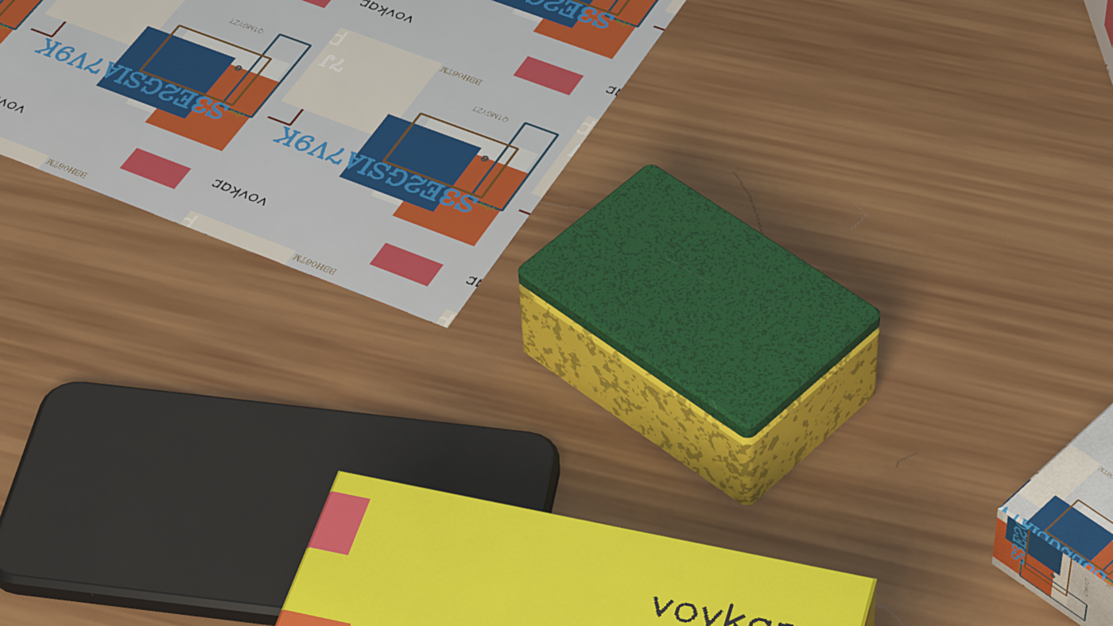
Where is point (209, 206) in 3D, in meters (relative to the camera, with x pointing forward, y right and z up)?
(0.981, -0.104, 0.032)

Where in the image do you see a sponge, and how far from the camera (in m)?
(699, 332), 0.894 m

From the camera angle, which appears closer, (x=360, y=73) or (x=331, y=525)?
(x=331, y=525)

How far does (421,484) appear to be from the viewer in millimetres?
898

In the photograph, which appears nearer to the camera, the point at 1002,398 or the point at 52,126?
the point at 1002,398

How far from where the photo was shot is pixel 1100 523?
0.859 m

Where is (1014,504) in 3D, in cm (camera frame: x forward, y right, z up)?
(86.4, 12.1, -5.1)

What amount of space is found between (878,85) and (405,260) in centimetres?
15.9

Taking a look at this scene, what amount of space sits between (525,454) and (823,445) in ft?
0.274

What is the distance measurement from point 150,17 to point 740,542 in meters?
0.278

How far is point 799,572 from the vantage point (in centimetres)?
79.3

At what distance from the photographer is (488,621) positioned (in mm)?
786

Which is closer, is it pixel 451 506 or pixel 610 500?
pixel 451 506

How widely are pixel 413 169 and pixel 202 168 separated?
0.064 meters

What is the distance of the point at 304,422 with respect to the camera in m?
0.914

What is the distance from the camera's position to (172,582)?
87.9cm

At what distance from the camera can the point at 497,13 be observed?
1032 mm

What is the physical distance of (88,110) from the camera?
39.74 inches
